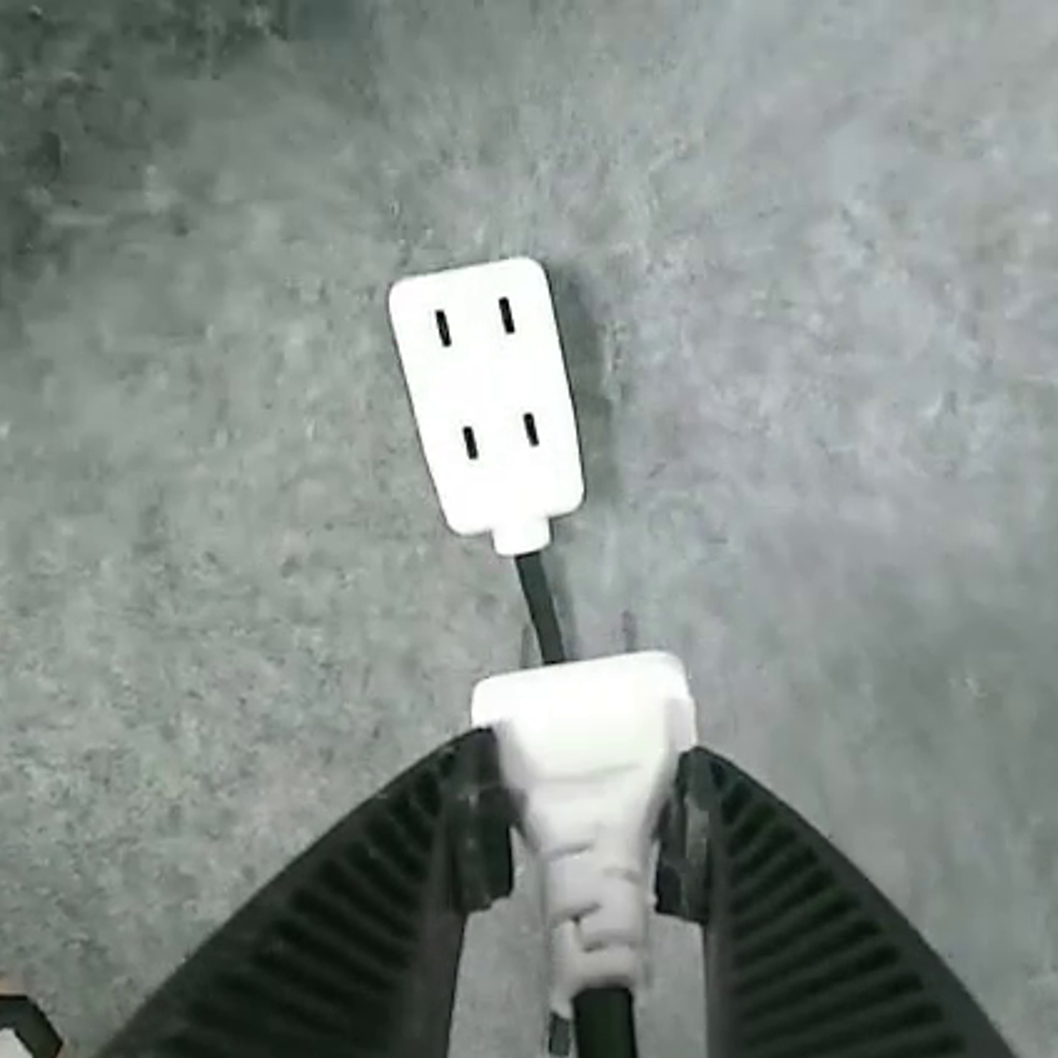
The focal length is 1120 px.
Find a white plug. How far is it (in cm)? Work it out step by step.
Pixel: (475, 325)
Edge pixels: (462, 267), (521, 553)
Apparent span = √((521 − 462)² + (553 − 267)²) = 292 px
Actual span ≈ 5.5 cm
Distance = focal length × actual span / apparent span = 1120 × 5.5 / 292 = 21.1 cm
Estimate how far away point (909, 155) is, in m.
0.23
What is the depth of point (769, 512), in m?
0.24
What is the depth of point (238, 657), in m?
0.24
